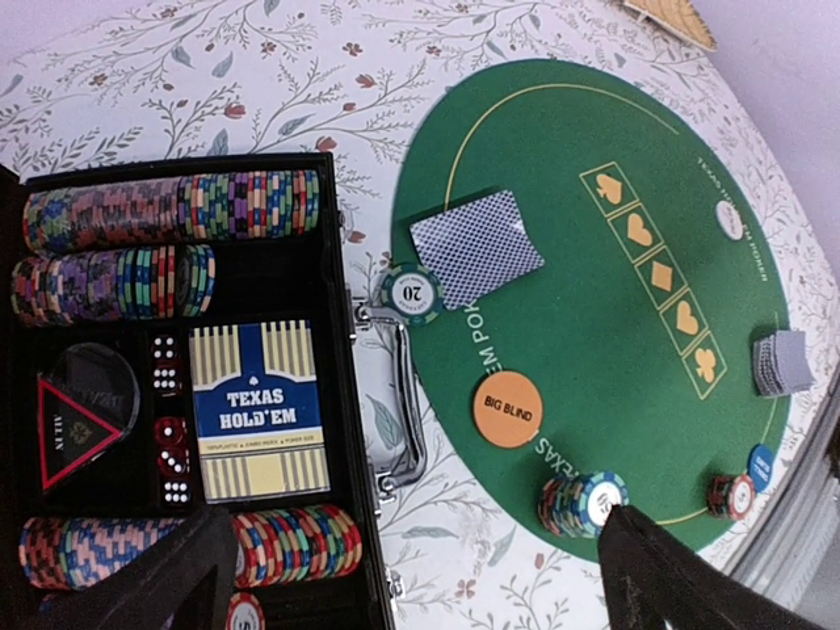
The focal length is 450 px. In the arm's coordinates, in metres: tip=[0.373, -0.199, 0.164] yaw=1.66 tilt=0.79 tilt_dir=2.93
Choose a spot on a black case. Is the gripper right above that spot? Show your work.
Black case: at (334, 394)
Spot straight below the gripper: (345, 484)
Gap right in the picture ~ -0.006 m
Gap up in the picture ~ 0.047 m
Picture right, in the arm's axes = (cos(yaw), sin(yaw)) = (cos(1.66), sin(1.66)) = (-0.089, 0.996)
Picture up, in the arm's axes = (-sin(yaw), cos(yaw)) = (-0.996, -0.089)
Move = gap right * picture right + gap up * picture up = -0.006 * (-0.089, 0.996) + 0.047 * (-0.996, -0.089) = (-0.046, -0.010) m
Goal = tip + move = (0.373, -0.199) + (-0.046, -0.010) = (0.327, -0.209) m
Length of the move = sqrt((-0.046)**2 + (-0.010)**2) = 0.047 m
Lined up (within 0.02 m)? 0.047 >= 0.02, so no
